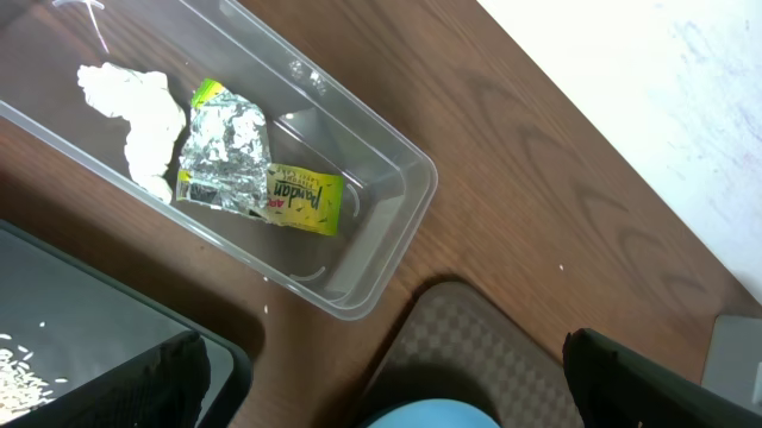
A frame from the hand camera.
1. Estimate how much forward motion is left before the fingertips draw even with the white scrap at (125, 93). No need to be exact. Answer in a sentence.
It's 8 inches.
2. hmm, the white scrap at (125, 93)... left of my hand or right? Tell me briefly.
Should be left.
